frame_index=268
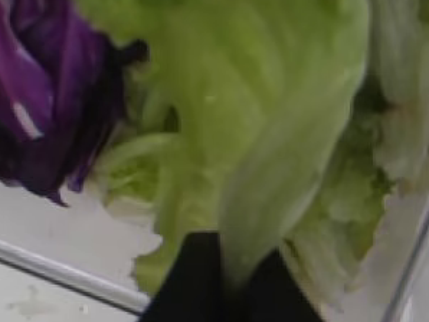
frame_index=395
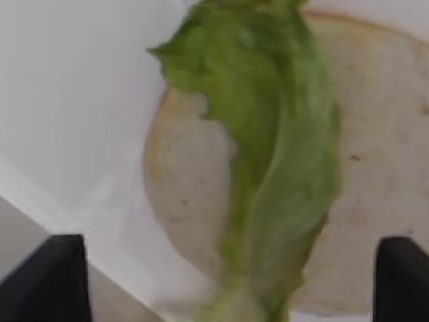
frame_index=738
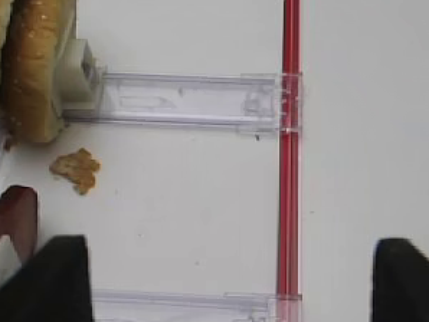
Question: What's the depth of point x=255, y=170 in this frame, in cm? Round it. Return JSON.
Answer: {"value_cm": 38}

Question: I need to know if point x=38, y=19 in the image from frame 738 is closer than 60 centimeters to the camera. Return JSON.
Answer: {"value": true}

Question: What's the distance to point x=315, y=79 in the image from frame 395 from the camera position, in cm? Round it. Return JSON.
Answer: {"value_cm": 14}

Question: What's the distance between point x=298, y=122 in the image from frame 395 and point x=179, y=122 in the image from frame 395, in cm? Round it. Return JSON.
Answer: {"value_cm": 5}

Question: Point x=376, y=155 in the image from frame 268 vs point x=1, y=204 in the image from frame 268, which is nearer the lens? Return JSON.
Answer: {"value": "point x=376, y=155 in the image from frame 268"}

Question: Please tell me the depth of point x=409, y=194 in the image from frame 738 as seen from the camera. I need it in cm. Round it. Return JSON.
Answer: {"value_cm": 37}

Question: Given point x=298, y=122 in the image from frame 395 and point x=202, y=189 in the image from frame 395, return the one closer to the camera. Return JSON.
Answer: {"value": "point x=298, y=122 in the image from frame 395"}

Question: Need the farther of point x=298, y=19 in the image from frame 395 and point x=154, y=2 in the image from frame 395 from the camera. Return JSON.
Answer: {"value": "point x=154, y=2 in the image from frame 395"}

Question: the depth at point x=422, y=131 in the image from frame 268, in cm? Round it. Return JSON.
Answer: {"value_cm": 16}

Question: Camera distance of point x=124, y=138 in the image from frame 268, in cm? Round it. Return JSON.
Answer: {"value_cm": 20}

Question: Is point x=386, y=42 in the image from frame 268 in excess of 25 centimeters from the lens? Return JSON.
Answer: {"value": false}

